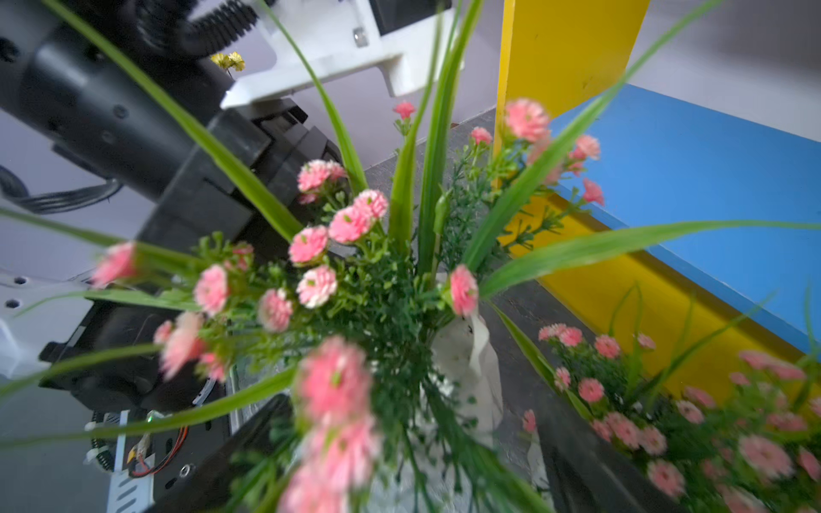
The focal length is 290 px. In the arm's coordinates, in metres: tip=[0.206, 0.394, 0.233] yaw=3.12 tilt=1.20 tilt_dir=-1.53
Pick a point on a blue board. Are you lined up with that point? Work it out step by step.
Blue board: pixel (691, 163)
Where the gripper would land if it went straight down: (435, 456)
Offset right in the image ≈ 0.233 m
Offset up in the image ≈ 0.198 m
Image right, in the arm's axes = (cos(yaw), sin(yaw)) = (cos(3.12), sin(3.12)) = (-1.000, 0.022)
Image up, in the arm's axes = (-sin(yaw), cos(yaw)) = (-0.022, -1.000)
Move = offset right × image right + offset up × image up = 0.233 × (-1.000, 0.022) + 0.198 × (-0.022, -1.000) = (-0.237, -0.193) m
New position = tip + move = (0.206, 0.394) + (-0.237, -0.193) = (-0.031, 0.201) m
Distance to move = √((-0.237)² + (-0.193)²) = 0.306 m
Lined up (within 0.02 m)? 0.306 ≥ 0.02, so no
